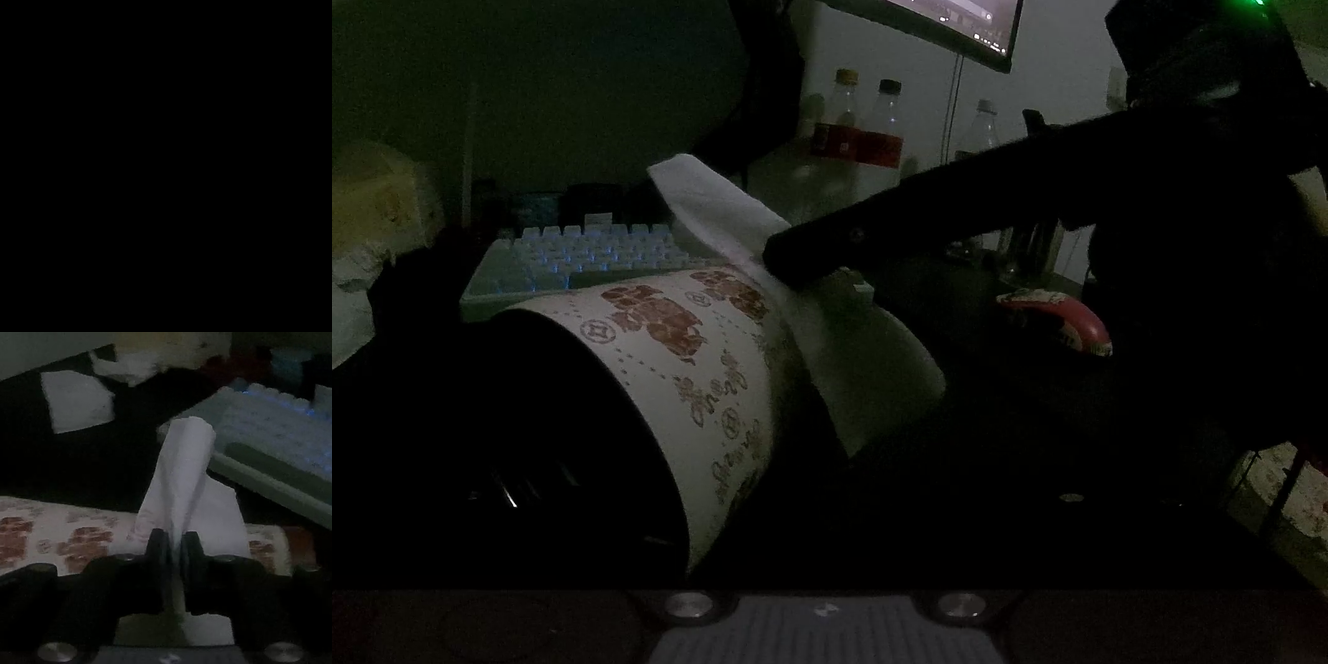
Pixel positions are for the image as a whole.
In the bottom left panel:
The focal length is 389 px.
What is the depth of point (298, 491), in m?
0.30
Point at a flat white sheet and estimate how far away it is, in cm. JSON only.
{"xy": [76, 400], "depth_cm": 43.6}
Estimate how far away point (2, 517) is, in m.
0.18
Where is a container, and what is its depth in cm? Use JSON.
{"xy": [30, 534], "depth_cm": 17.0}
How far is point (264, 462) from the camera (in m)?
0.33
